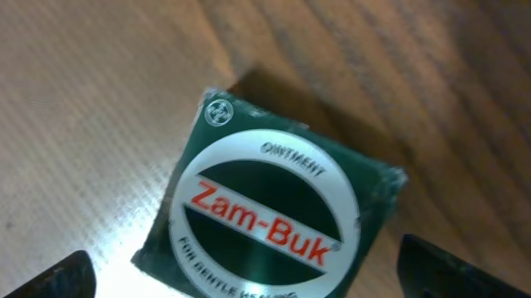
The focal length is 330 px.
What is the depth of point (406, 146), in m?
0.114
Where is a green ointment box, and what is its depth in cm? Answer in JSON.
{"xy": [278, 202], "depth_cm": 9.6}
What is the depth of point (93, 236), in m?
0.136
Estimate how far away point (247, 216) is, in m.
0.097
